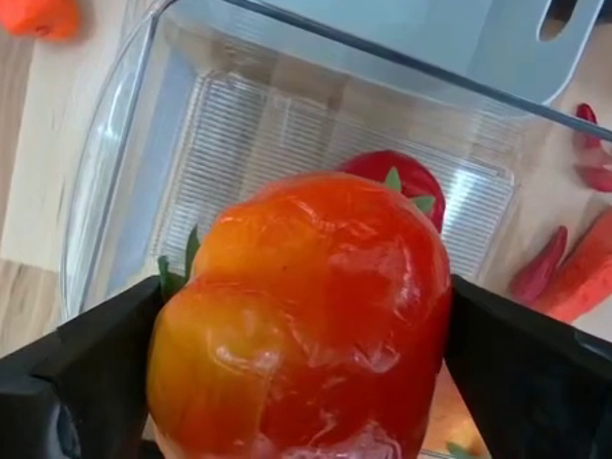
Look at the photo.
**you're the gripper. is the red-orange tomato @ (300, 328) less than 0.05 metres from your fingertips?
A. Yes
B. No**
A.

